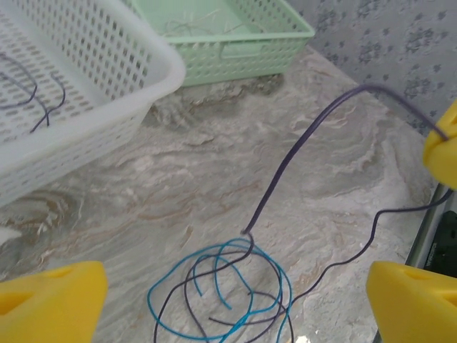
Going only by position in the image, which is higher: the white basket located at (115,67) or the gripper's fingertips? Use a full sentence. The white basket located at (115,67) is higher in the image.
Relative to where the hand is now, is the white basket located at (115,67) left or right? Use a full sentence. To center on the white basket located at (115,67), the arm must translate left.
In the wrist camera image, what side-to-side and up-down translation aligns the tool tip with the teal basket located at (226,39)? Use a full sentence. Aligning the claw with the teal basket located at (226,39) in the end effector's frame takes 1 cm left and 7 cm up.
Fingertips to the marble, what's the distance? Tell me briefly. Straight-line range from the fingertips to the marble: 21 cm.
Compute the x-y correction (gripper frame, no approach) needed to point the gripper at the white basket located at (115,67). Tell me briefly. You'd move 12 cm left and 5 cm up.
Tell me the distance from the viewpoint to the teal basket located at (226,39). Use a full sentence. The teal basket located at (226,39) appears at a camera distance of 33 cm.
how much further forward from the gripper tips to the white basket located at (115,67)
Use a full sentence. The gripper's remaining advance to be level with the white basket located at (115,67) is 23 cm.
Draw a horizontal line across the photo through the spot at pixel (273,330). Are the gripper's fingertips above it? Yes.
